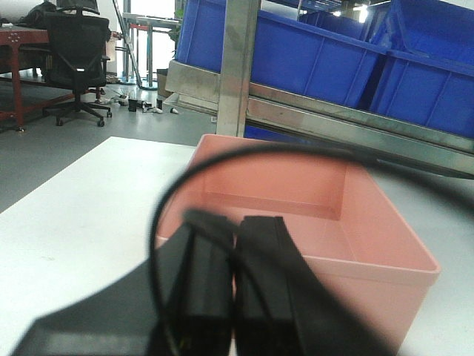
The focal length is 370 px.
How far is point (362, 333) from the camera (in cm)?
6.6
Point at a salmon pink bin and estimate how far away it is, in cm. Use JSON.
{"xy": [351, 235], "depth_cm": 49.4}
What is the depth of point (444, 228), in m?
0.594
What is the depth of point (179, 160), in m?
0.747
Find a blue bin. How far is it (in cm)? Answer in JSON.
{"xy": [422, 90], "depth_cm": 83.1}
